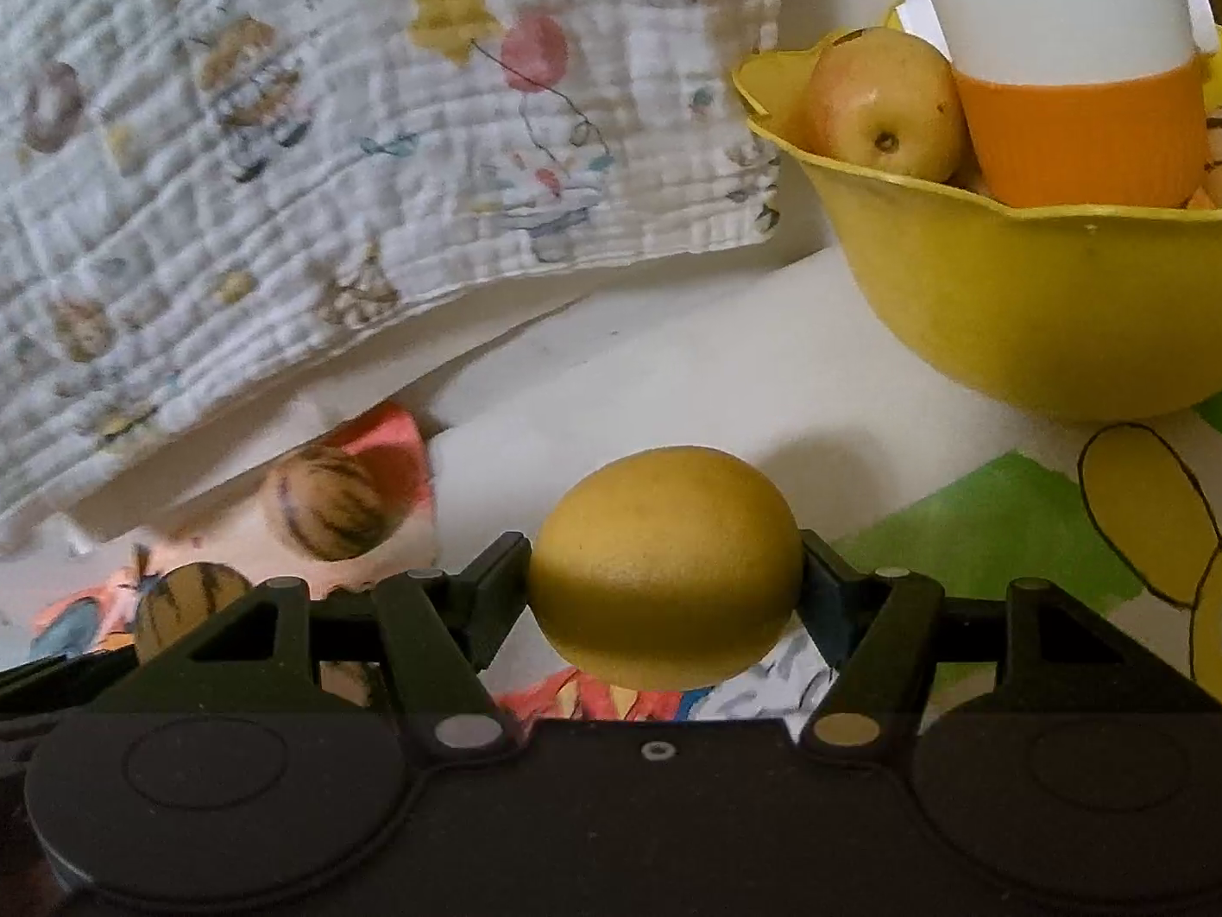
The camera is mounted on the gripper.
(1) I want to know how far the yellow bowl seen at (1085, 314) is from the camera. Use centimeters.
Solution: Somewhere near 12.3 centimetres.
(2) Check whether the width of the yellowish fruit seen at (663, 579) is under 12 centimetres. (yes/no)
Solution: yes
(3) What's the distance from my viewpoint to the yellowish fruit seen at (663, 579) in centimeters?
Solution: I'd say 11.3 centimetres.
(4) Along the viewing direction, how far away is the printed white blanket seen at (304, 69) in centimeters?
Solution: Roughly 17.2 centimetres from the viewpoint.
